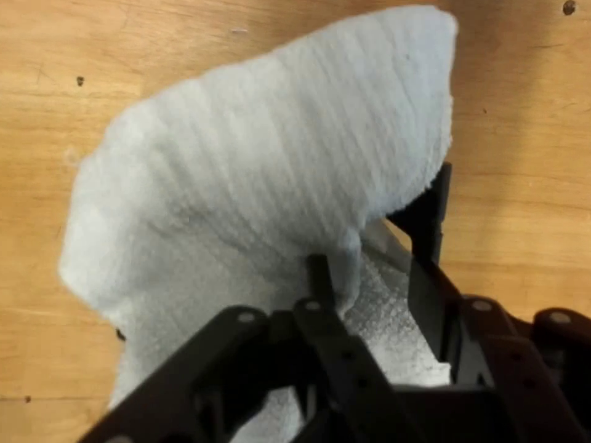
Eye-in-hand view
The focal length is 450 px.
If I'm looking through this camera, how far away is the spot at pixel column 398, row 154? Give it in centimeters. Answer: 15.2 cm
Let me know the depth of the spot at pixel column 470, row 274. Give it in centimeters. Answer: 34.3 cm
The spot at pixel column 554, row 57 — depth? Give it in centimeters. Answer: 30.9 cm
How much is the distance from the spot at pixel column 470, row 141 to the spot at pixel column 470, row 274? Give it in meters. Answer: 0.101 m
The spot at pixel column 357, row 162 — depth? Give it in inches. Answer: 5.9 in
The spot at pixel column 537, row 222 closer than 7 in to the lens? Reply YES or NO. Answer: NO
